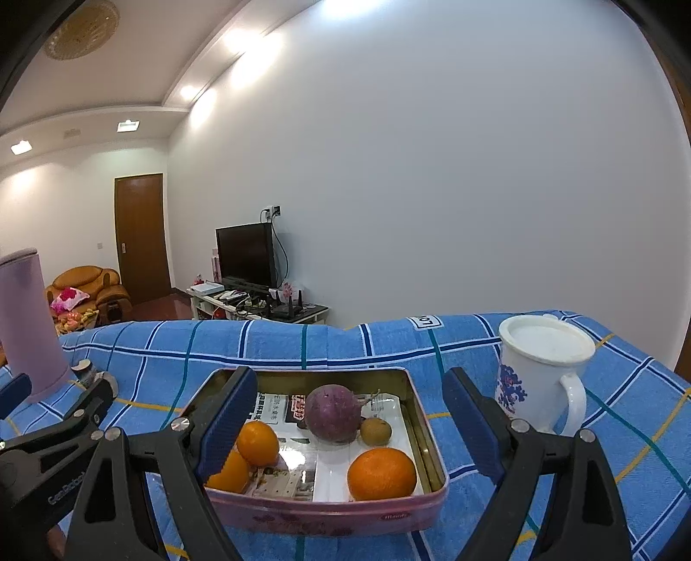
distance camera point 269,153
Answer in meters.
Maybe 1.689 m.
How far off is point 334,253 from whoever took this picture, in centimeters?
It's roughly 152.9 cm from the lens.
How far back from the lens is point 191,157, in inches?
It's about 101.3 in away.
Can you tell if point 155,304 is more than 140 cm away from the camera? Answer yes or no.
yes
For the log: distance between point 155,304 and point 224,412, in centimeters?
~434.8 cm
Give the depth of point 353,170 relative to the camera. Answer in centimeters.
About 131.8 cm.
